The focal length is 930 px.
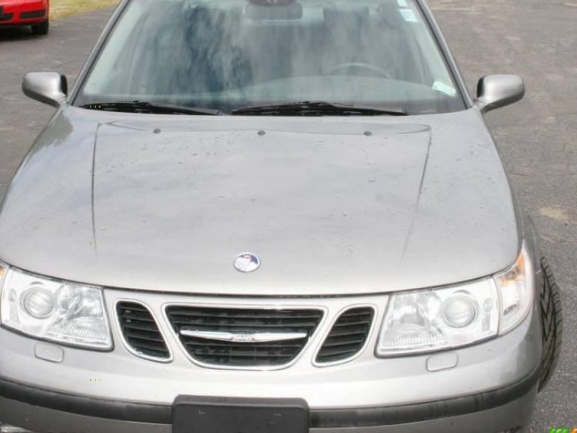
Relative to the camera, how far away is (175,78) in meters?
3.81

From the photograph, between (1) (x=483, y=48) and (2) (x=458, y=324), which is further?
(1) (x=483, y=48)

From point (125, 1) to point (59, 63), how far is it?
733 cm

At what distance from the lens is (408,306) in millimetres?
2508

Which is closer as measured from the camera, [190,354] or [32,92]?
[190,354]

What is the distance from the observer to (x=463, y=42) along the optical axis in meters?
12.8

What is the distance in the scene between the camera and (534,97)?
9262 mm

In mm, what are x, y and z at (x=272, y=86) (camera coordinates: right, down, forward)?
(-67, -529, 3774)

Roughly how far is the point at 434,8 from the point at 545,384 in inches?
575

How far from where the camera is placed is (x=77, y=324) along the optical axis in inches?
99.6

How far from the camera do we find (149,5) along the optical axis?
418cm

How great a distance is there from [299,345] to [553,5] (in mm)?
16161

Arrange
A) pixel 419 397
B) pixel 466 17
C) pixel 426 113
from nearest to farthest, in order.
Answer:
pixel 419 397, pixel 426 113, pixel 466 17

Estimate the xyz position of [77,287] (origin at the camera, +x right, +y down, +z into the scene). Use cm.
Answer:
(-57, 19, 253)

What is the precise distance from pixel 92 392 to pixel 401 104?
1.83 meters

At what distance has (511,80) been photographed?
13.6 ft

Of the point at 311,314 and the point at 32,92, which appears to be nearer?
the point at 311,314

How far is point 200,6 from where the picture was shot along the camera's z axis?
412 cm

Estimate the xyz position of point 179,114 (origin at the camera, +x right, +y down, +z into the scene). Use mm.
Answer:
(-425, -397, 3617)

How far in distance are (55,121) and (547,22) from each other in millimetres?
12639

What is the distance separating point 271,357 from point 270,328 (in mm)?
78

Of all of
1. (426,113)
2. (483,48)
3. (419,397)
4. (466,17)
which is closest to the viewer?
(419,397)

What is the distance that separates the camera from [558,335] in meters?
3.00
